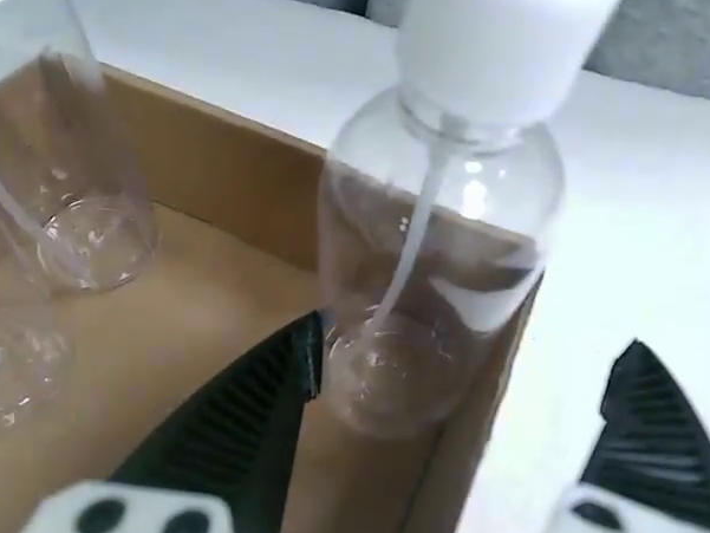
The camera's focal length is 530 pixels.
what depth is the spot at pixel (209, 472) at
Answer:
Looks like 8.7 cm.
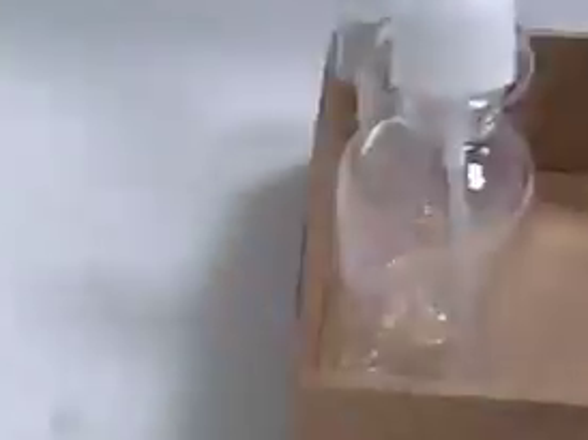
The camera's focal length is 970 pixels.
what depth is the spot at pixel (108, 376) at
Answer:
Looks like 27.0 cm.
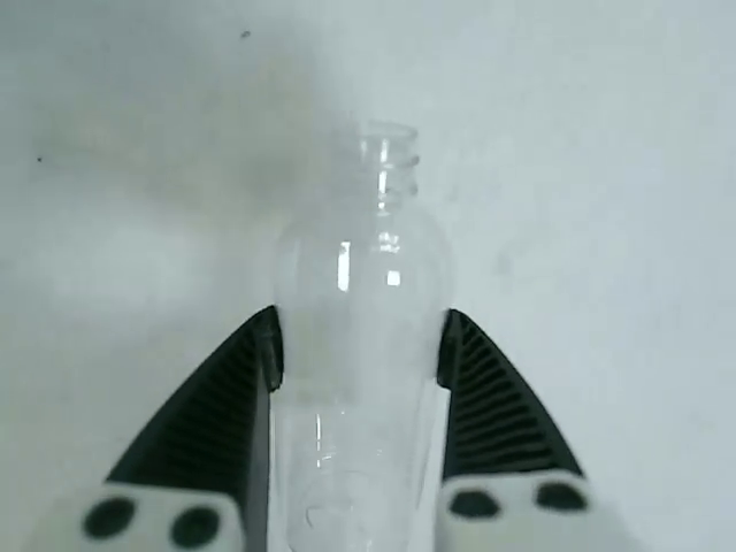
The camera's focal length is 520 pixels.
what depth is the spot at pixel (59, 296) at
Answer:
Looks like 15.5 cm.
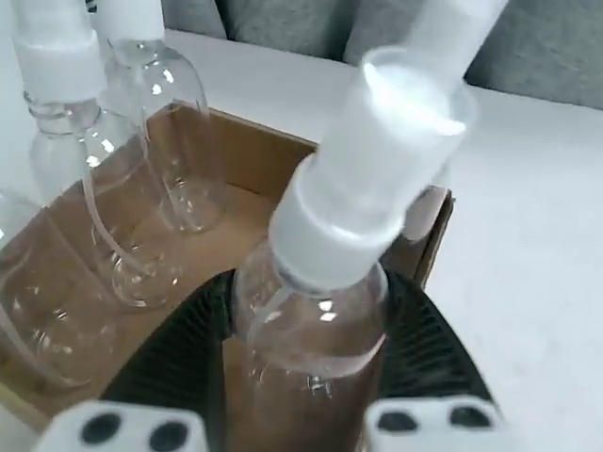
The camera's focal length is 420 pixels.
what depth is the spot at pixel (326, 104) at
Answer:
Looks like 33.3 cm.
